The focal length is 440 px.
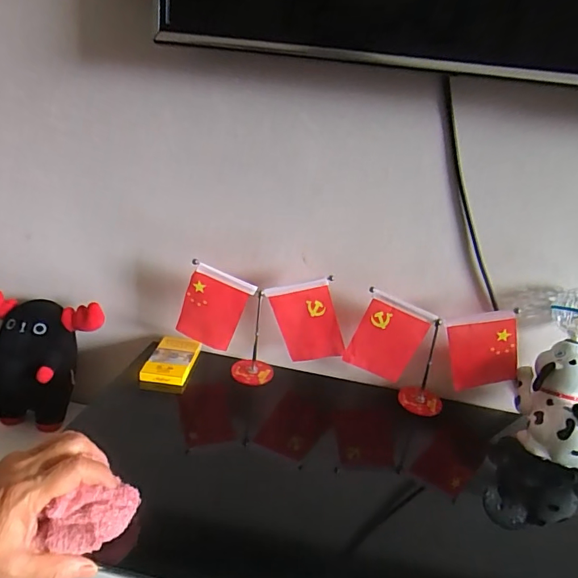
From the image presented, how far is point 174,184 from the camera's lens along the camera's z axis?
0.597 metres

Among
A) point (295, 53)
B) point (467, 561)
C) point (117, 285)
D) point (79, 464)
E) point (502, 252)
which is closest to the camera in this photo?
point (79, 464)

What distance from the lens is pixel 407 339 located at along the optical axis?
0.570 meters

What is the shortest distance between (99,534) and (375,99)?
0.495 meters

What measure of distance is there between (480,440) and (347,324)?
25.0 cm

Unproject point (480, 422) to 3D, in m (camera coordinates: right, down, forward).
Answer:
(0.268, 0.186, 0.623)

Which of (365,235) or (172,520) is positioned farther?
(172,520)

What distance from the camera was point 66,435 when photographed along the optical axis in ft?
1.220

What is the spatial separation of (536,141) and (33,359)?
0.699 m

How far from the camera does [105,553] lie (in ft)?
1.161

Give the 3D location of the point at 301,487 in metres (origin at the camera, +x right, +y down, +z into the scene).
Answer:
(0.022, 0.344, 0.771)

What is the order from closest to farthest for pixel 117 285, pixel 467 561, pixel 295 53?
pixel 295 53
pixel 117 285
pixel 467 561

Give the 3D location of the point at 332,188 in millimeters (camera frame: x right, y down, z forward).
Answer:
(56, -131, 578)

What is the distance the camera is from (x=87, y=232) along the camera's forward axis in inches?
25.11

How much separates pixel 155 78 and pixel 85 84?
11.5cm

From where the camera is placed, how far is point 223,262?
62.9cm

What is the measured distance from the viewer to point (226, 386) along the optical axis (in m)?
0.645

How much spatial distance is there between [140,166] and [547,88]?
48.9 centimetres

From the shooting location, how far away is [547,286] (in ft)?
1.866

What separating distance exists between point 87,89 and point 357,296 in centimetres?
44.4

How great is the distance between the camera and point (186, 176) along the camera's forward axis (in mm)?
592

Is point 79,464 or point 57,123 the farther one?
point 57,123

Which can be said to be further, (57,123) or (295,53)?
(57,123)
